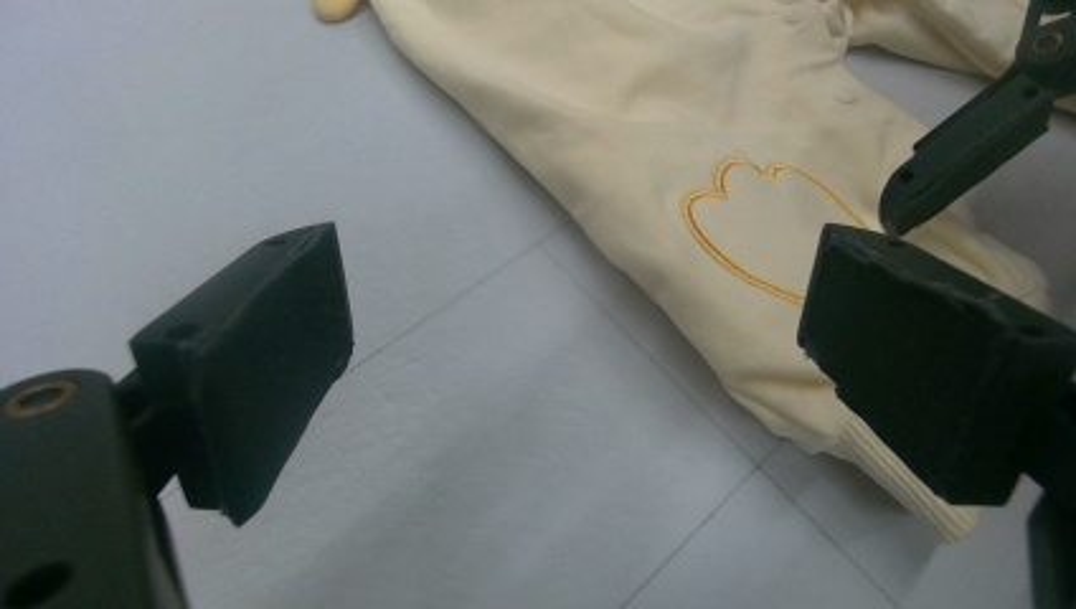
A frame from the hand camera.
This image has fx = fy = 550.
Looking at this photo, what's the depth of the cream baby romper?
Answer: approx. 17.3 cm
